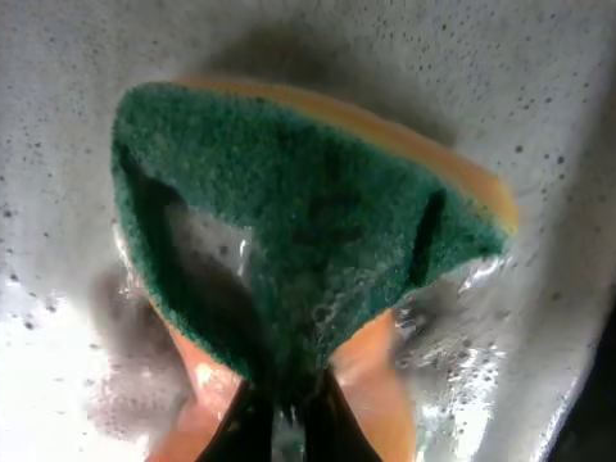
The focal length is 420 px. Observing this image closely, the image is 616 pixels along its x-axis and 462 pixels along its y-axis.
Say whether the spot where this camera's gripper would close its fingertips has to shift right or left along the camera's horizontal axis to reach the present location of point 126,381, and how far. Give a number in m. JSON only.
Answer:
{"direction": "left", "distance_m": 0.043}

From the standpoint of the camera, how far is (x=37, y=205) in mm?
93

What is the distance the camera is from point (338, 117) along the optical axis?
0.083m

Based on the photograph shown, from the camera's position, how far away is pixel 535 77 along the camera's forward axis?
9.3cm

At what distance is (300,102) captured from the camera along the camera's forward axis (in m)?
0.083

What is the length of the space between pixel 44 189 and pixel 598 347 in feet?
0.471

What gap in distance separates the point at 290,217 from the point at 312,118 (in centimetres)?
1.9

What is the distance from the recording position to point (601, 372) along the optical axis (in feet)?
0.373

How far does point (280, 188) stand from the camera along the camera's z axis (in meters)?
0.079

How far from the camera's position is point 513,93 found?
0.093 metres

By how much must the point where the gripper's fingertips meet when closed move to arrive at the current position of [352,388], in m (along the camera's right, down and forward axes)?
(0.015, 0.004, 0.005)

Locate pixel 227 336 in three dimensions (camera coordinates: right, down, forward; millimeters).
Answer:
(-17, 22, 87)

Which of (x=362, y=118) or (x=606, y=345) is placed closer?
(x=362, y=118)

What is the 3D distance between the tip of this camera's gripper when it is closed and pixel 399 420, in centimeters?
3.5

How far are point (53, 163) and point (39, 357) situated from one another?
50 millimetres

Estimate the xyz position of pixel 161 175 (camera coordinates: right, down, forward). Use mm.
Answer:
(-29, -11, 82)

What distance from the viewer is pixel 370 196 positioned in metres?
0.079

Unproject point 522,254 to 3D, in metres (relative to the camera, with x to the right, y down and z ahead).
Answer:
(0.053, 0.006, 0.104)

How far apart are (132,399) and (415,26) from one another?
0.113m

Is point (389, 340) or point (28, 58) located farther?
point (389, 340)

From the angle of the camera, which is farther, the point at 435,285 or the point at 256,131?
the point at 435,285

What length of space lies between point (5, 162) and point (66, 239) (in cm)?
2.1

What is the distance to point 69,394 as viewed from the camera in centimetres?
10.7

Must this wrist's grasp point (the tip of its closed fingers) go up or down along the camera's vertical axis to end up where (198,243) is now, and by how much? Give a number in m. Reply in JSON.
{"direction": "up", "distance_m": 0.031}
